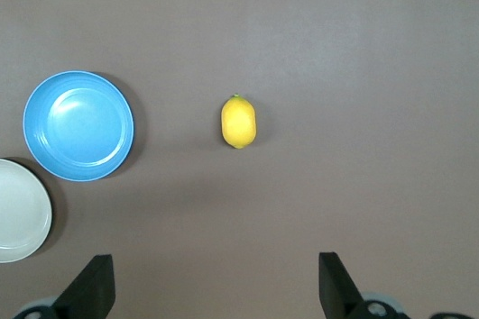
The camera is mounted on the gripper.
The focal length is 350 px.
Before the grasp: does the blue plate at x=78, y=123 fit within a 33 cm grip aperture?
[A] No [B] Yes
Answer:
B
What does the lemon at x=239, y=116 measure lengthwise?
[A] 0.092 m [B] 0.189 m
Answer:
A
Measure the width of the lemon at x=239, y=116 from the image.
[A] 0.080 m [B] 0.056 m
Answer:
B
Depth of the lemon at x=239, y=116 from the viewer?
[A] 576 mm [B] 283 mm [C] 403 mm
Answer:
A
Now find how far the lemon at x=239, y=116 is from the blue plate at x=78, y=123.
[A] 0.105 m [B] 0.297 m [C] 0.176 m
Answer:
B
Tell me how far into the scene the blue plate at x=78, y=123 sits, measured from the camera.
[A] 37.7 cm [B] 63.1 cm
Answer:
B
